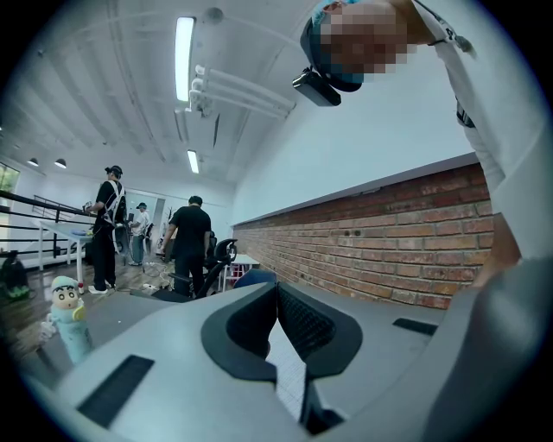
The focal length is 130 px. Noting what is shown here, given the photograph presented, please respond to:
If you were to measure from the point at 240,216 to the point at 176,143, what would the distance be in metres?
3.136

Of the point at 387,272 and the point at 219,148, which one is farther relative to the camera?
the point at 219,148

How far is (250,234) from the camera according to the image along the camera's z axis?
2.738 metres

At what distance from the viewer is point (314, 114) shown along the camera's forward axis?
105.6 cm

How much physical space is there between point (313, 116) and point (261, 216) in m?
1.387

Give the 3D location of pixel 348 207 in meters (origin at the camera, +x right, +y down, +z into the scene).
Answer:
(0.473, -0.083, 0.799)

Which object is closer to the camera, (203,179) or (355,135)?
(355,135)

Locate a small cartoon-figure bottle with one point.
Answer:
(68, 315)

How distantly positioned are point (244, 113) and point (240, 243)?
119.99 inches

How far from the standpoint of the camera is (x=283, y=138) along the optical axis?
1612mm

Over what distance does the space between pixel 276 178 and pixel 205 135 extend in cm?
188.1

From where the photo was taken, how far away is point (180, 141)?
299.6 cm

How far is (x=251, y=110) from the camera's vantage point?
6.380ft

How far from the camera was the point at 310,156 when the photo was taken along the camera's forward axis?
40.22 inches

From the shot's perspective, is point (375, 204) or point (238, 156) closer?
point (375, 204)

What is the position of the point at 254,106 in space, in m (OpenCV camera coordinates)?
(-0.311, -1.566, 1.449)

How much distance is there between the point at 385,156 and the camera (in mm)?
481

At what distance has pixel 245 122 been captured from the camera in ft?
7.278
